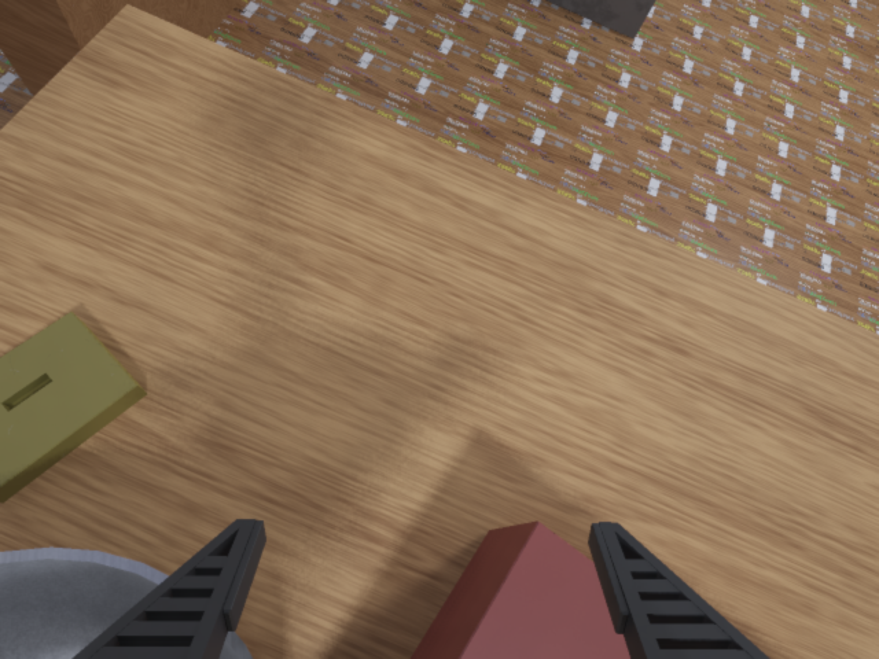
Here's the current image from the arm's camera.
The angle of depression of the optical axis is 66°.
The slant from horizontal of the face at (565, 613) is 0°.
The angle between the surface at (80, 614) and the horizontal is 50°.
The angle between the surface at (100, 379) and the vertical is 90°.
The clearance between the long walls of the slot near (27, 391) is 0.5 cm.
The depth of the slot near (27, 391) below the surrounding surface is 0.5 cm.
